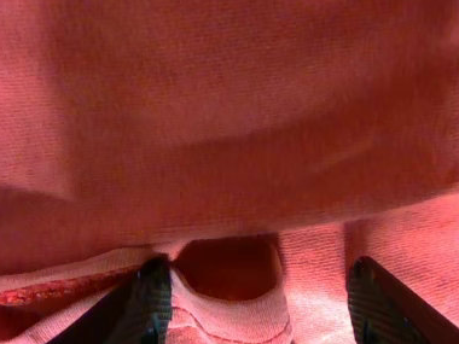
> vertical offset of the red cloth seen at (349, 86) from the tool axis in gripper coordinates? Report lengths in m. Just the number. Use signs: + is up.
0.045
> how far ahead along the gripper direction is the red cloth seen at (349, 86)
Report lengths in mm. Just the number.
11
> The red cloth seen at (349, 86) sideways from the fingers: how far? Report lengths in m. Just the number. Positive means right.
0.020
